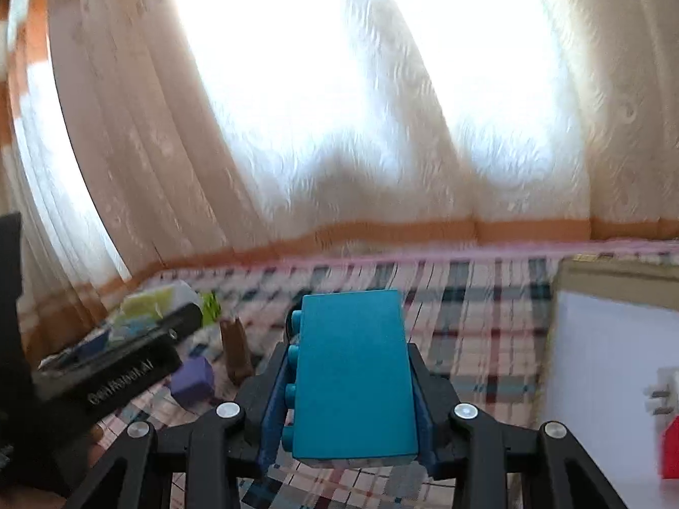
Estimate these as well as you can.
Work out which of the gold-rimmed tray @ (609, 327) and the teal brick @ (354, 373) is closer to the camera.
a. the teal brick b. the gold-rimmed tray
a.
What's the actual width across the teal brick @ (354, 373)?
a. 18 mm b. 38 mm c. 81 mm
b.
How far is the gold-rimmed tray @ (609, 327) to the teal brick @ (354, 373)?
a. 207 mm b. 290 mm
a.
